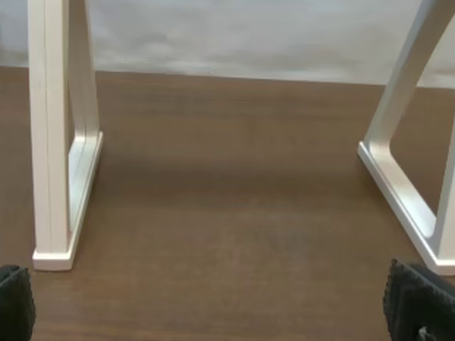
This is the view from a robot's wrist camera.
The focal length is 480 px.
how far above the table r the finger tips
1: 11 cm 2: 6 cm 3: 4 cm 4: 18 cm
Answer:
4
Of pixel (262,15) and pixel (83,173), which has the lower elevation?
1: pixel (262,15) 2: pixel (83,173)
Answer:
2
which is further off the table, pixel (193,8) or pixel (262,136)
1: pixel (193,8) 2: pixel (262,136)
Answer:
1
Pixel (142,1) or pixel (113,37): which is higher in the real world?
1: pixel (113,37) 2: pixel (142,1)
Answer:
2
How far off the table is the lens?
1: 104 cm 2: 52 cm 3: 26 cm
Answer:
3
